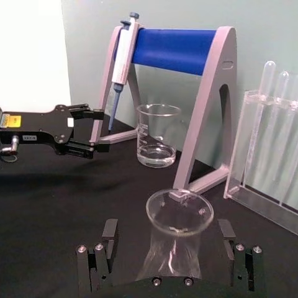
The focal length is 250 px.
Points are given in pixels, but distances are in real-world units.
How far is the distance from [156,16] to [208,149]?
329 mm

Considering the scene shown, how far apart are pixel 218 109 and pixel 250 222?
0.223 metres

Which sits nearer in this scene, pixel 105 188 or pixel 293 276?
pixel 293 276

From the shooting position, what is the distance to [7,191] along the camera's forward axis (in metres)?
0.418

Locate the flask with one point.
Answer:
(177, 245)

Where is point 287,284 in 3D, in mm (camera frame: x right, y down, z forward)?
(161, 157, 277)

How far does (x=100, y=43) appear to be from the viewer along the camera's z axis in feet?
2.563

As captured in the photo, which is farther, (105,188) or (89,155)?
(105,188)

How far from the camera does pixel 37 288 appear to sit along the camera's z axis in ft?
0.857

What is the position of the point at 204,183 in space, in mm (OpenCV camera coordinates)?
(101, 64, 440)

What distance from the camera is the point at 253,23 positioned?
15.48 inches

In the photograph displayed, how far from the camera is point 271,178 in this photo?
42.7cm

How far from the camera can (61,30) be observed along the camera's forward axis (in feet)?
3.138

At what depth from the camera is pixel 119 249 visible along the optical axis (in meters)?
0.315

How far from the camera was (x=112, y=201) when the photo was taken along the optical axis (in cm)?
40.8

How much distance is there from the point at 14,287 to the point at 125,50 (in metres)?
0.416

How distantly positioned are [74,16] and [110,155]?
604 mm

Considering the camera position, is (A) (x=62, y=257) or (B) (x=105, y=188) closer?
(A) (x=62, y=257)
